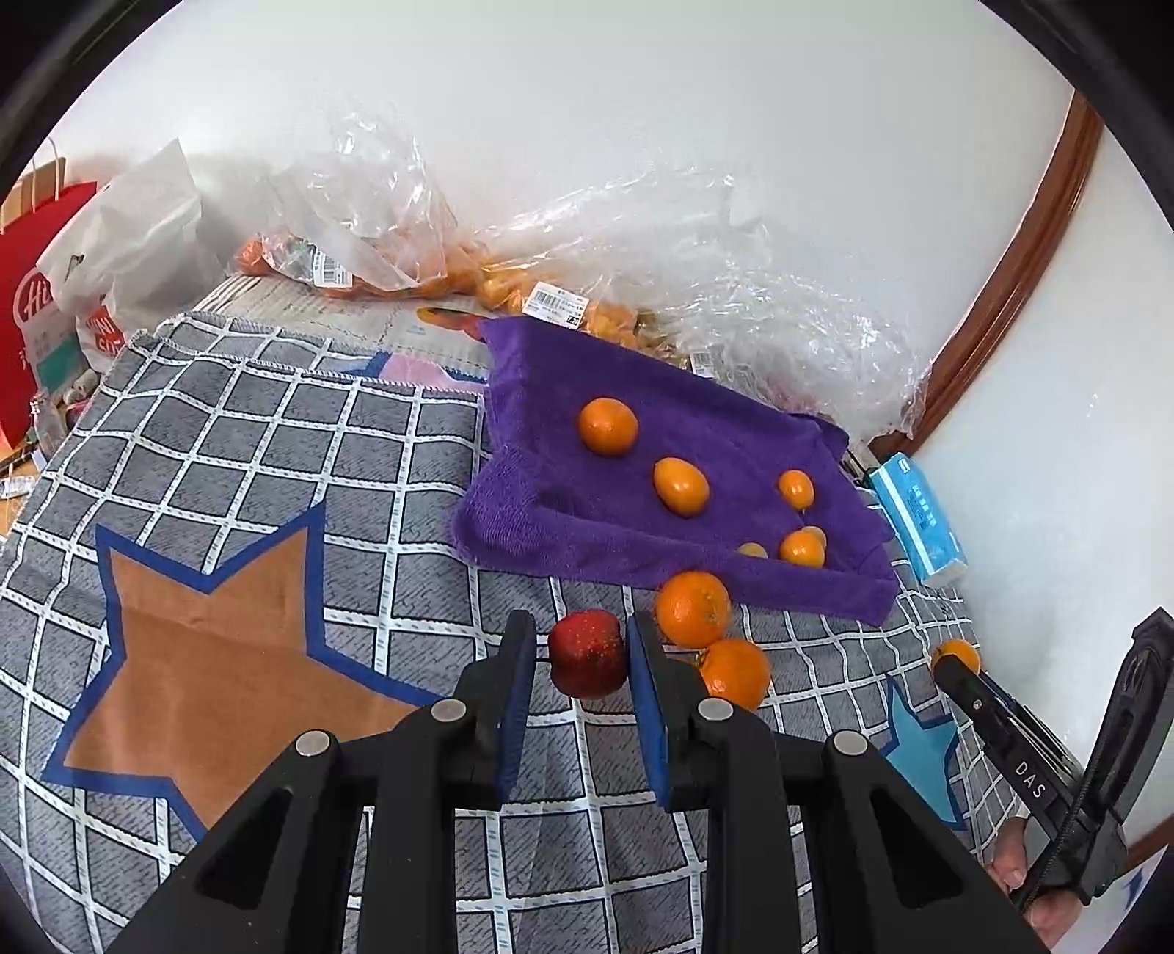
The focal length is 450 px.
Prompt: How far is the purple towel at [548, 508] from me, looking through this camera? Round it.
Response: ~0.21 m.

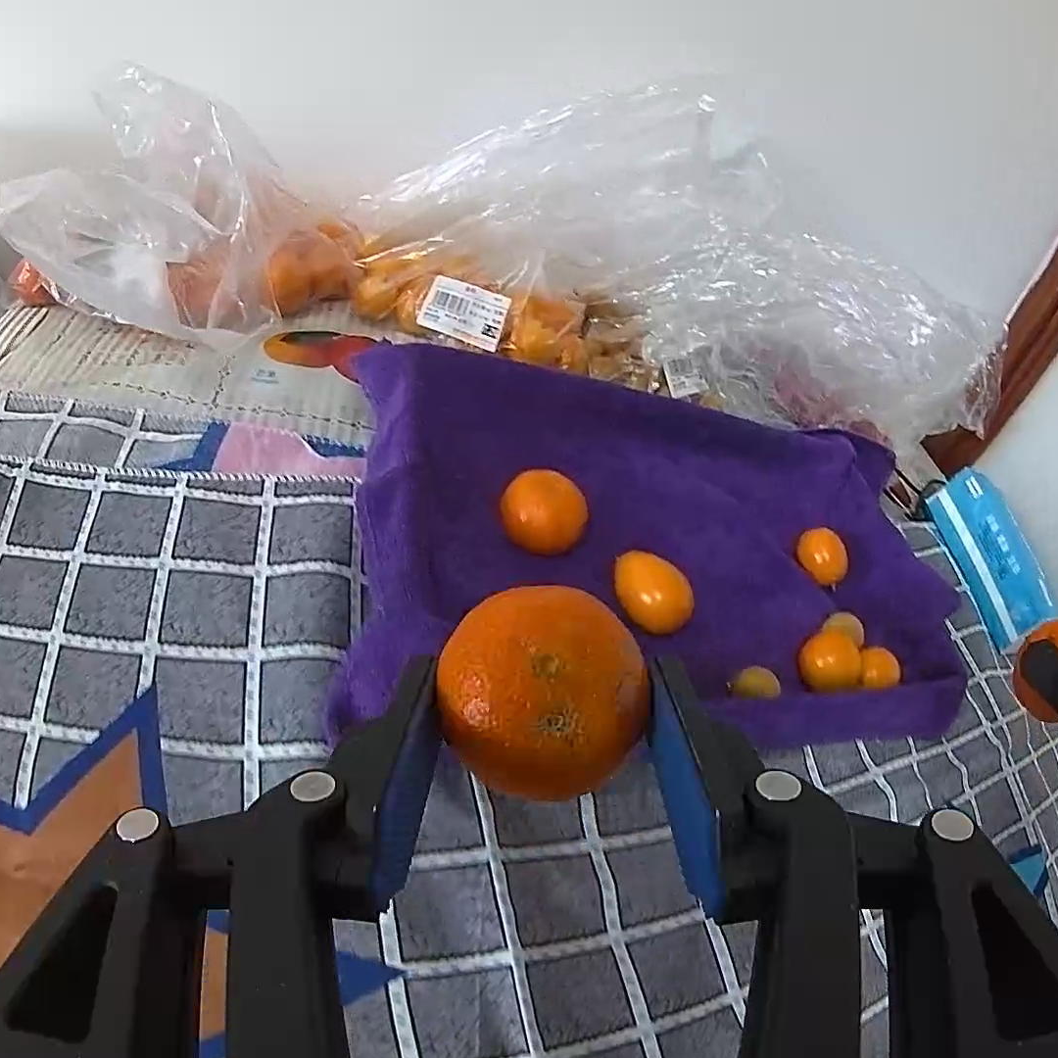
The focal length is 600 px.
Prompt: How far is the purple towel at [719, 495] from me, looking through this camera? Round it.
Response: ~0.36 m.

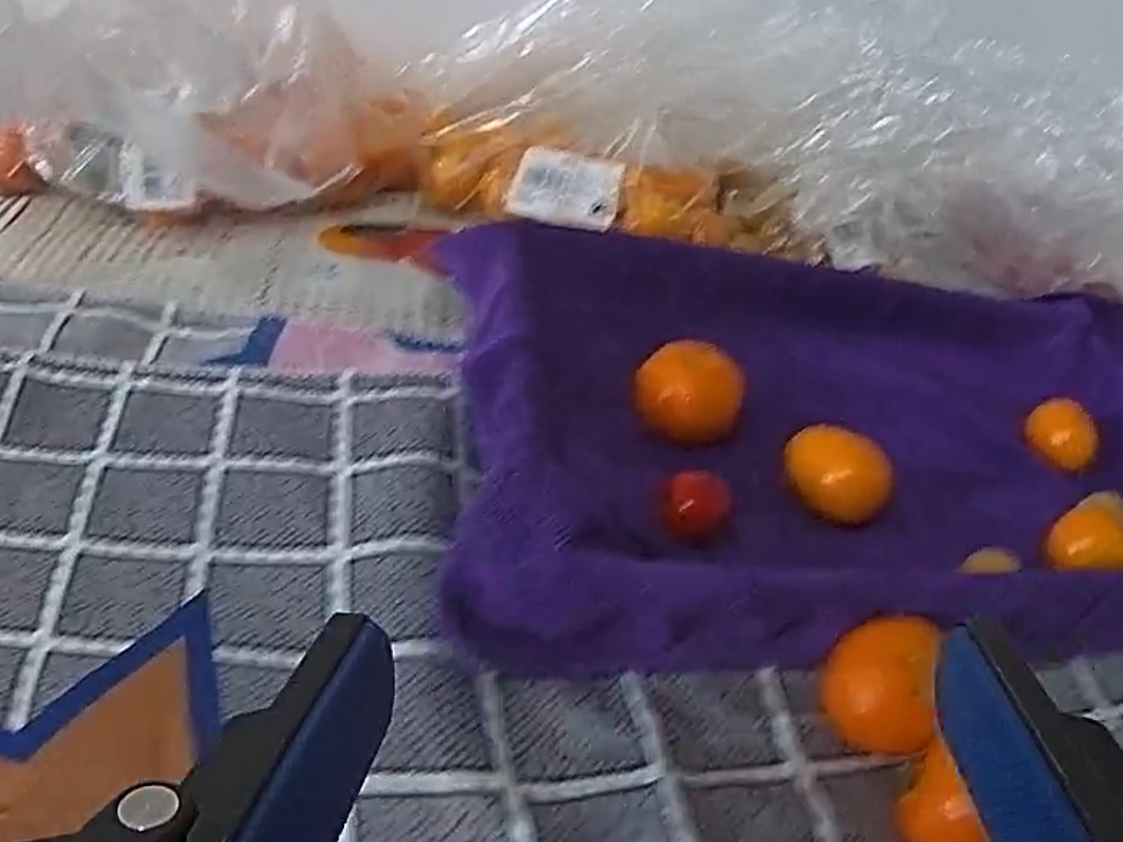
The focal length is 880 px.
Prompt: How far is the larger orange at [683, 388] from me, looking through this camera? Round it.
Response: ~0.32 m.

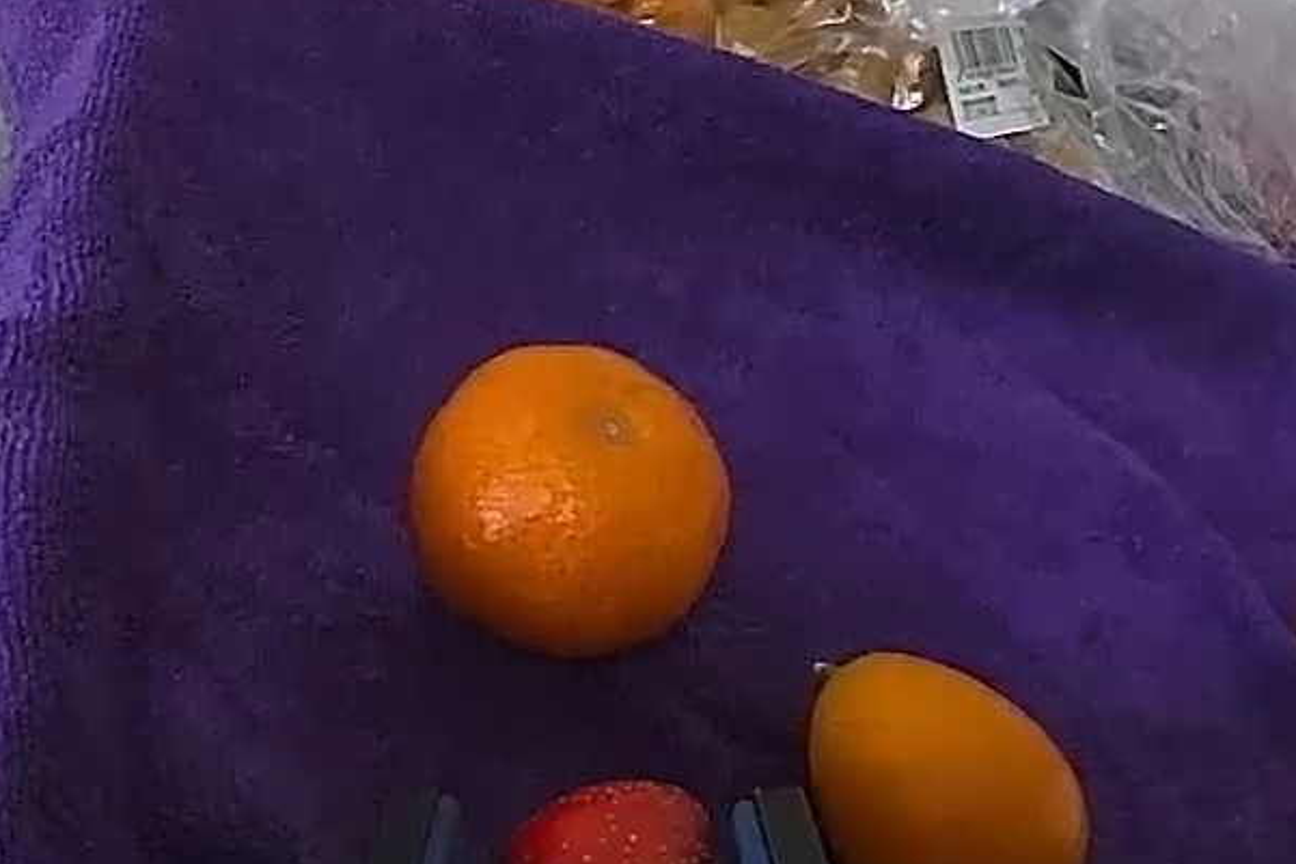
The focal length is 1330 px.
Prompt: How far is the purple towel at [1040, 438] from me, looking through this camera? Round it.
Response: ~0.25 m.

